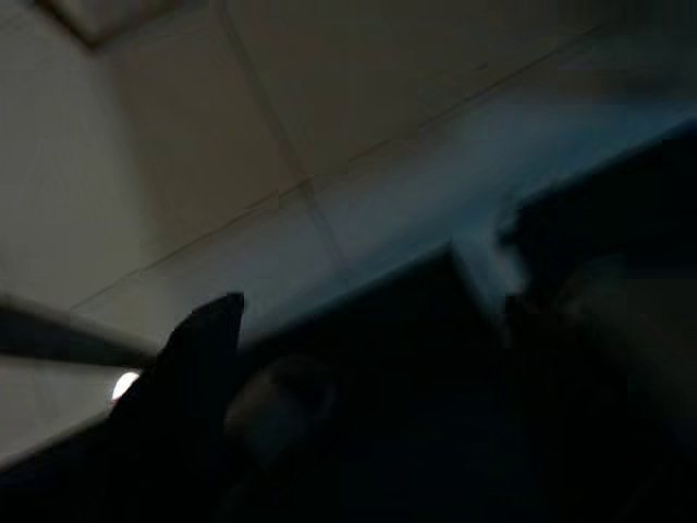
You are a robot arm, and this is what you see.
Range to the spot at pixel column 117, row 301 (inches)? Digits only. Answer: 27.6
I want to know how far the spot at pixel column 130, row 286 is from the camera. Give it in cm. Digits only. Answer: 70.1
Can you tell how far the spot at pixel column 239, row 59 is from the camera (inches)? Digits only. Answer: 30.0
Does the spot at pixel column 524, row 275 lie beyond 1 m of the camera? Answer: no
